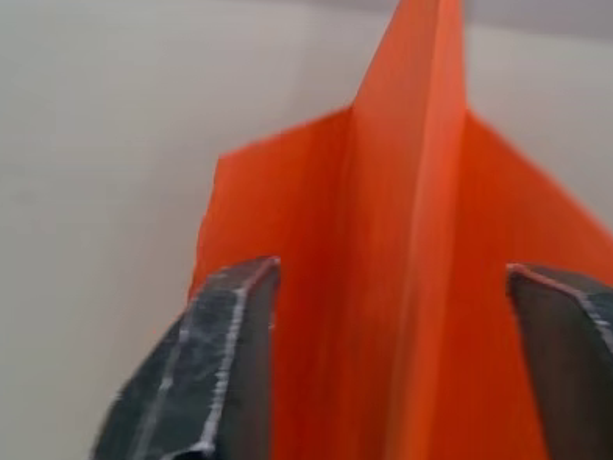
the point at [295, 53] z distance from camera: 179 mm
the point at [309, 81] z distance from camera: 175 mm
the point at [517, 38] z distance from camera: 183 mm
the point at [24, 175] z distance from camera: 163 mm
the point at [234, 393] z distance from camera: 67 mm
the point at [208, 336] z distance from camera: 72 mm
